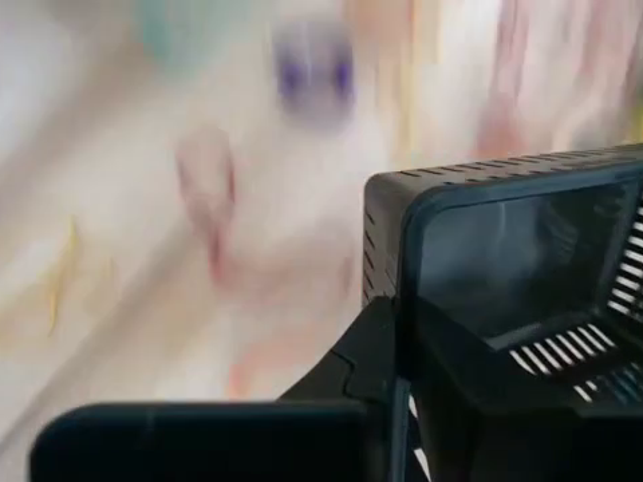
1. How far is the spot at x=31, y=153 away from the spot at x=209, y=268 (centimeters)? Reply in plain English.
Somewhere around 10.7 centimeters.
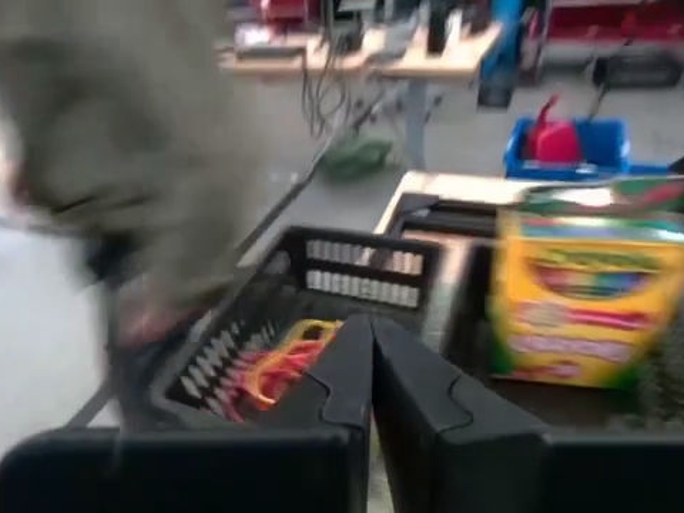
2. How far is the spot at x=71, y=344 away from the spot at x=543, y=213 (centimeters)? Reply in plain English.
Somewhere around 193.7 centimeters.
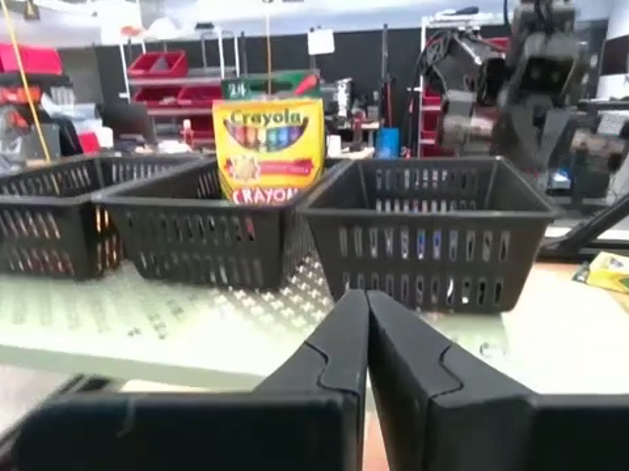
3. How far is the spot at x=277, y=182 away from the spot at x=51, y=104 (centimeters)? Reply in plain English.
Somewhere around 264.1 centimeters.
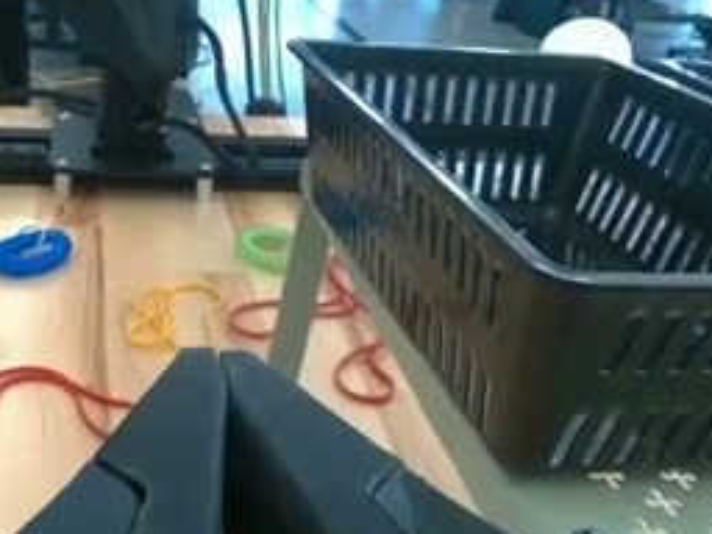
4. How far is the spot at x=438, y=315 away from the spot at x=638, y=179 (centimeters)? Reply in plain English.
Somewhere around 12.3 centimeters.
